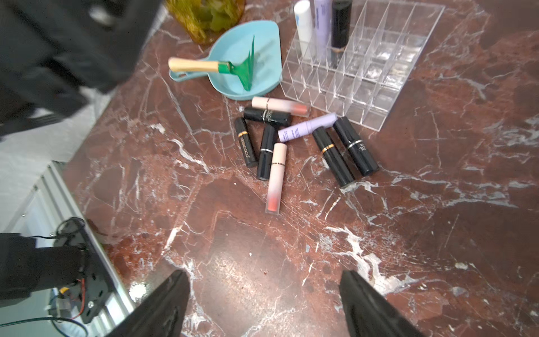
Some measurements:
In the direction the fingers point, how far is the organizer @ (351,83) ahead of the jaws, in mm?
Approximately 217 mm.
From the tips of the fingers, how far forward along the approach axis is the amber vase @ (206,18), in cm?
Approximately 39.5 cm.
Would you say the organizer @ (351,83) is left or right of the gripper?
Right.
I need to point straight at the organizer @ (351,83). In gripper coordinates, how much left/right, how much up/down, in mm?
Right 117 mm, then up 71 mm.
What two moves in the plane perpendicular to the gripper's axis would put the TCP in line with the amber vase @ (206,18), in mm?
Left 115 mm, then up 171 mm.
